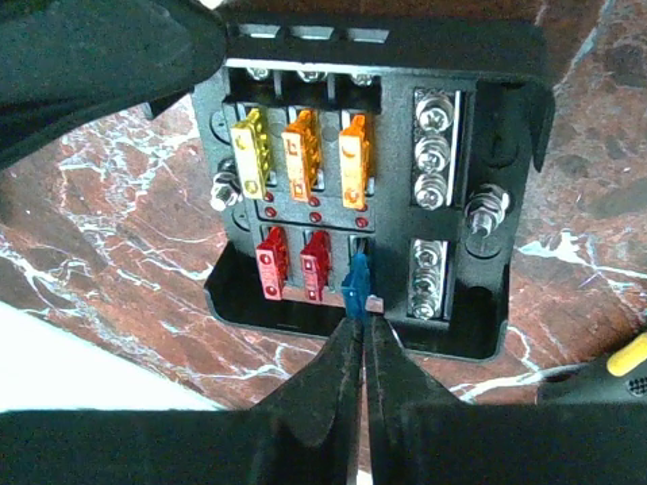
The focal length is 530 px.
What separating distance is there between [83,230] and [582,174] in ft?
0.579

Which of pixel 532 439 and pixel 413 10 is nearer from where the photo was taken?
pixel 532 439

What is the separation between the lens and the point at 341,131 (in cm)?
11.5

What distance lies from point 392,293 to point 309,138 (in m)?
0.052

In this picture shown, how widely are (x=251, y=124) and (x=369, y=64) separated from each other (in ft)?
0.104

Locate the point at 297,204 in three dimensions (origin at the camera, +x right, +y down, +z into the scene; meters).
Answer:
(-0.006, -0.010, 0.139)

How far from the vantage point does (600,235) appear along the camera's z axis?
0.147 metres

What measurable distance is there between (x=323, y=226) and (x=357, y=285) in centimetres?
1.8

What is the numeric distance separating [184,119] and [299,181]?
57 millimetres

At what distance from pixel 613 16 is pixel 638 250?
68 mm

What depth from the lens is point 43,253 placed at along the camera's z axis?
22.5 cm

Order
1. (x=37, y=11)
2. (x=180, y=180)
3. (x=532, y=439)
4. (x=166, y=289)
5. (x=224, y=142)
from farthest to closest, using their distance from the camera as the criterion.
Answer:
(x=166, y=289)
(x=180, y=180)
(x=224, y=142)
(x=37, y=11)
(x=532, y=439)

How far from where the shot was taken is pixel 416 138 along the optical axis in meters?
0.117

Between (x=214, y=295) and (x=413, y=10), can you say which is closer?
(x=413, y=10)

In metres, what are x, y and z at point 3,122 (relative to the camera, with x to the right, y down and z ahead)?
(-0.052, -0.020, 0.091)

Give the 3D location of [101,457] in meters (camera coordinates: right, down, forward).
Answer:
(-0.013, 0.013, 0.033)

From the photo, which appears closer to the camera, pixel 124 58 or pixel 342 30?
pixel 124 58

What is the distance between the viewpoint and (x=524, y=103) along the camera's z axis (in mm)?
116

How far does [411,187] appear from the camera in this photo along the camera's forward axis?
125 mm

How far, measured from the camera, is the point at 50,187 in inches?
7.79

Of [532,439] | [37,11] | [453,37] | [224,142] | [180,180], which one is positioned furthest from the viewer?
[180,180]

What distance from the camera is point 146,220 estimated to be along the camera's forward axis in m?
0.196

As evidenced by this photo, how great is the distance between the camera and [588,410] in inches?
1.25
